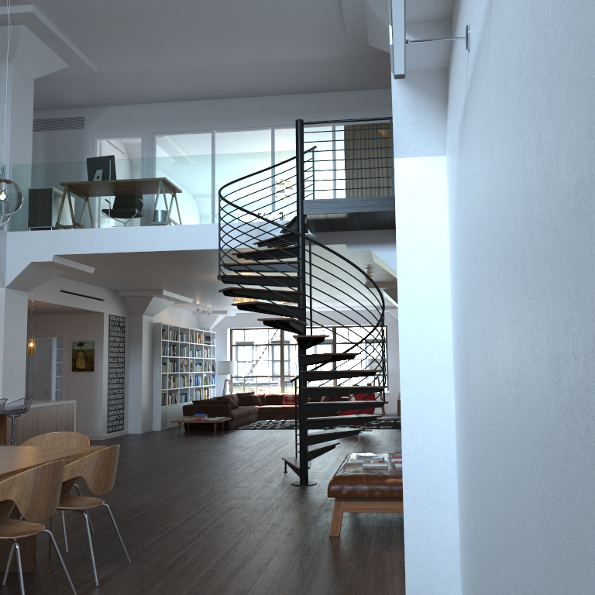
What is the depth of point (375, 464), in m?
6.161
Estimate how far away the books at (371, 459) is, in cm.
644.6
